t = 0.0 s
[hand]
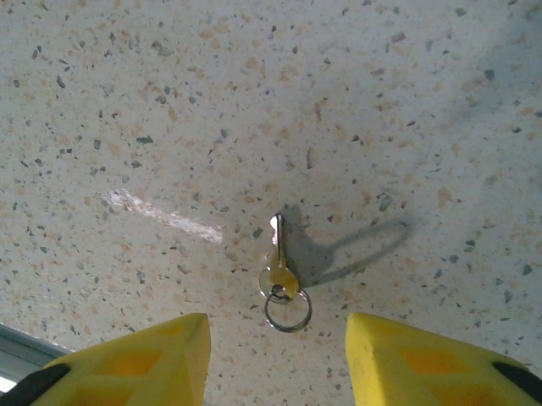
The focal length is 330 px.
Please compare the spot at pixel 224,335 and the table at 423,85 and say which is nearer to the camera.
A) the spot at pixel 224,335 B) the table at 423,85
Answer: B
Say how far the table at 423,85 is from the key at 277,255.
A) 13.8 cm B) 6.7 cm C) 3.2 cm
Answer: B
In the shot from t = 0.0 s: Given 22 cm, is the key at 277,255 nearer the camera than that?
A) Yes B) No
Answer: A
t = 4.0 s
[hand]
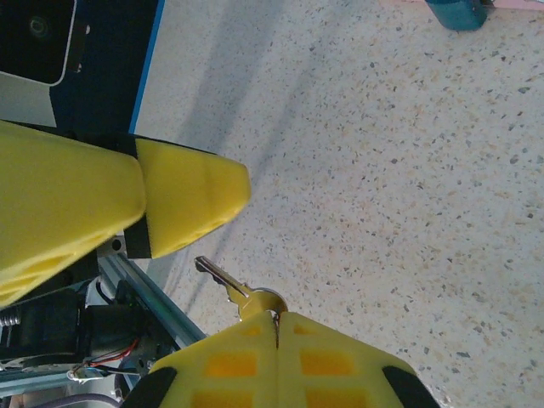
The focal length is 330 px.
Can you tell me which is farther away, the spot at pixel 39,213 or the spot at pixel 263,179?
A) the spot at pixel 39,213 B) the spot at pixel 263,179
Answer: B
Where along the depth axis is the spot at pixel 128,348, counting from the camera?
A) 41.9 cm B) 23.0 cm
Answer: A
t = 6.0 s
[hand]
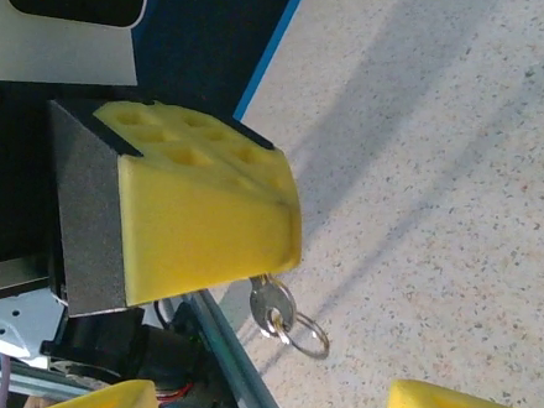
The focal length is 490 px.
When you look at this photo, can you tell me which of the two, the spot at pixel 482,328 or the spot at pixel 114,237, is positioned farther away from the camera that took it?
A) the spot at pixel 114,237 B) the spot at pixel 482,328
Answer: B
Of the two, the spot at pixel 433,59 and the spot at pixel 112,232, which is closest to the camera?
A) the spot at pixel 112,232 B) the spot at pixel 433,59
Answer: A
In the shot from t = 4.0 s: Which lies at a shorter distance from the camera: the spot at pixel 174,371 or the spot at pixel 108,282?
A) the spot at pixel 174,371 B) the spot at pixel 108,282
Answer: A
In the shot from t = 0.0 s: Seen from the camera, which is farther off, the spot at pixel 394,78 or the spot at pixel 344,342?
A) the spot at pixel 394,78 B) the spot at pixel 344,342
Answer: B
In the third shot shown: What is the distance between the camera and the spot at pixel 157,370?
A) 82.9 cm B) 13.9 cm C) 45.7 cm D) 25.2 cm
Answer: C
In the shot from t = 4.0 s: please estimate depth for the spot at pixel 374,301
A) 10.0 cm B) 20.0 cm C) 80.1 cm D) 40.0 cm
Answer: B
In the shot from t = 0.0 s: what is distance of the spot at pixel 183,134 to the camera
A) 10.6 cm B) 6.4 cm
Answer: A
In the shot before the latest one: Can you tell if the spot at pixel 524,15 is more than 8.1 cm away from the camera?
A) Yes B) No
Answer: A
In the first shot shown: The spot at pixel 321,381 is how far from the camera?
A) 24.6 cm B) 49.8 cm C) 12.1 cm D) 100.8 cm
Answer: C
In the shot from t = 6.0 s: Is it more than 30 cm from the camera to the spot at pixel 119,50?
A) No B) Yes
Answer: A
